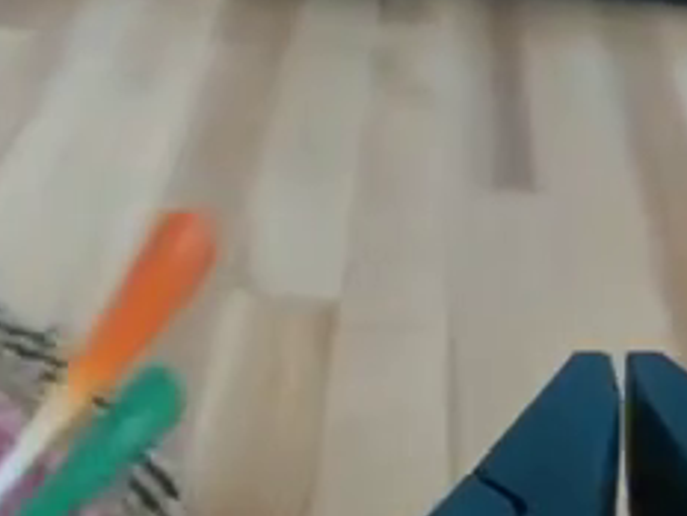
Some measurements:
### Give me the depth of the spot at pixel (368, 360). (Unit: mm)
371

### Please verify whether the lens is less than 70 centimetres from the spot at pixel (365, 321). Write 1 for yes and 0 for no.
1

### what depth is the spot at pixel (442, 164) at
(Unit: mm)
469

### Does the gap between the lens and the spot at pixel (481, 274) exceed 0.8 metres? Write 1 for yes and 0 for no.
0

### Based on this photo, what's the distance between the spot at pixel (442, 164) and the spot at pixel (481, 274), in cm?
8.1

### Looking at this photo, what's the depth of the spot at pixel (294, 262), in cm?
41.2

